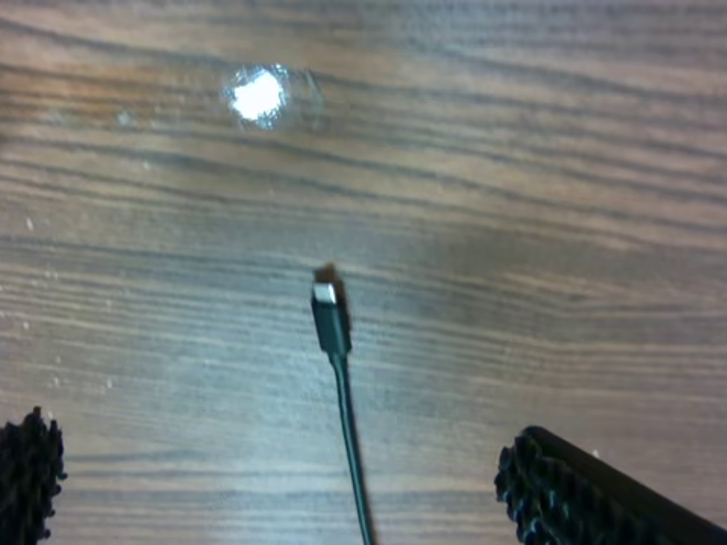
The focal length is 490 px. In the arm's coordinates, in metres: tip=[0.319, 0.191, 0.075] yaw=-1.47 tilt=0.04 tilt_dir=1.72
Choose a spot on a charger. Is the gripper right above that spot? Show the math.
Charger: at (332, 321)
Where the gripper would land: (306, 271)
Error right in the picture ≈ 0.009 m
Error up in the picture ≈ -0.016 m
Picture right, in the arm's axes = (cos(yaw), sin(yaw)) = (cos(-1.47), sin(-1.47)) = (0.101, -0.995)
Picture up, in the arm's axes = (-sin(yaw), cos(yaw)) = (0.995, 0.101)
Move = error right * picture right + error up * picture up = 0.009 * (0.101, -0.995) + (-0.016) * (0.995, 0.101) = (-0.015, -0.011) m
Goal = tip + move = (0.319, 0.191) + (-0.015, -0.011) = (0.304, 0.180) m
Distance to move = sqrt((-0.015)^2 + (-0.011)^2) = 0.019 m
Lined up (within 0.02 m)? 0.019 < 0.02, so yes
